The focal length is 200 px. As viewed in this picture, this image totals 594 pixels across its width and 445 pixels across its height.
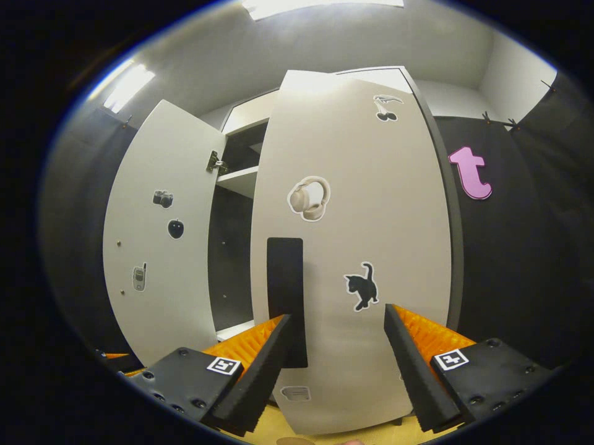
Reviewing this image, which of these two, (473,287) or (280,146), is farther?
(473,287)

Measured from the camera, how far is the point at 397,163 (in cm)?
22.5

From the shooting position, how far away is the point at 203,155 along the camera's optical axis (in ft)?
1.295

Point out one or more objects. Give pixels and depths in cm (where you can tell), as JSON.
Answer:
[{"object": "black handle", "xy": [286, 296]}, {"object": "cat sticker", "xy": [362, 286], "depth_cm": 20.4}]

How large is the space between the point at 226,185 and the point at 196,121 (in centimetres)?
19.7

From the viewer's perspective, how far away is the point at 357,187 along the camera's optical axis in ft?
0.745

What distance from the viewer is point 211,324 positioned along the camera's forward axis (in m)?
0.394

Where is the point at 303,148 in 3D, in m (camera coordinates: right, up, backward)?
(0.005, 0.112, -0.246)

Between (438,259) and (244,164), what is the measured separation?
51.0 centimetres

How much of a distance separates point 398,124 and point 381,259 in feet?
0.752

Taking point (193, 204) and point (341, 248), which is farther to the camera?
point (193, 204)

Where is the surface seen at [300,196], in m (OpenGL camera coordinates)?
(0.004, 0.035, -0.234)

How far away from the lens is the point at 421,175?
0.707 ft

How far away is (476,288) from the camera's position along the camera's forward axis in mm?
429

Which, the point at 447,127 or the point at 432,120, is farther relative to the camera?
the point at 447,127

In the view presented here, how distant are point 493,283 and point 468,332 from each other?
9.32 inches

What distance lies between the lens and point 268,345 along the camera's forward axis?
96 mm

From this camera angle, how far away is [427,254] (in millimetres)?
195
